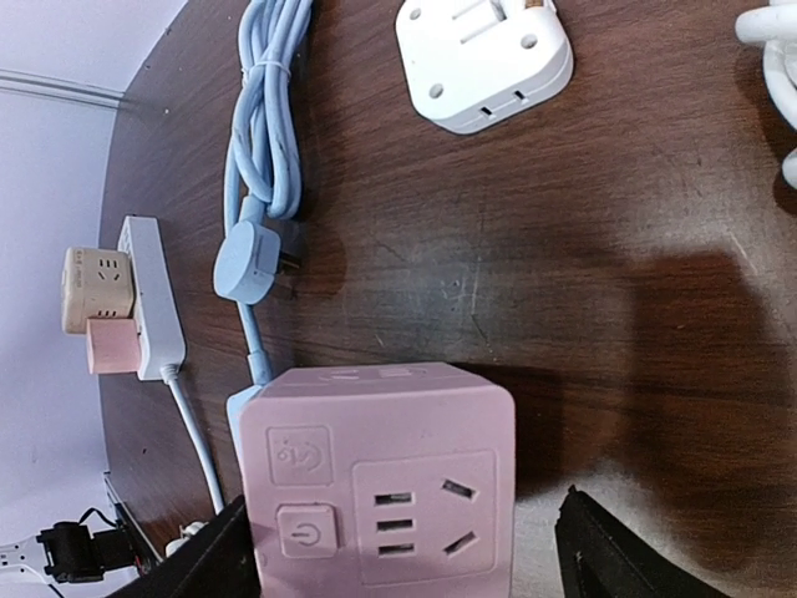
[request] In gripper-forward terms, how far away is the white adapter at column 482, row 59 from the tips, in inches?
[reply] I'd say 3.0 in.
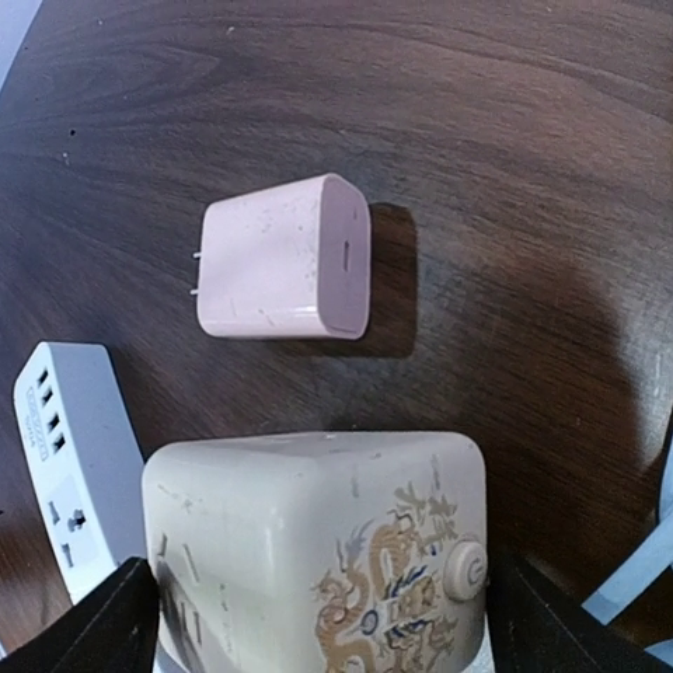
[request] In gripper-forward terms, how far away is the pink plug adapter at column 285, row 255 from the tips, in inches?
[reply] I'd say 2.1 in.
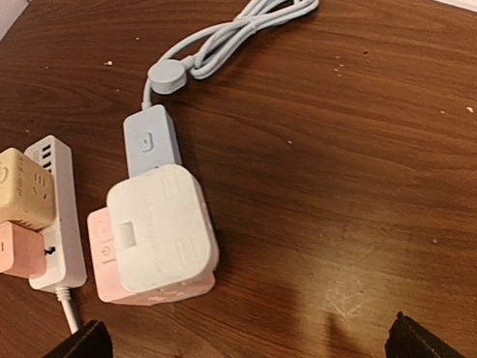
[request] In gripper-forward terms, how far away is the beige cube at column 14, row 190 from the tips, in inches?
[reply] I'd say 5.1 in.
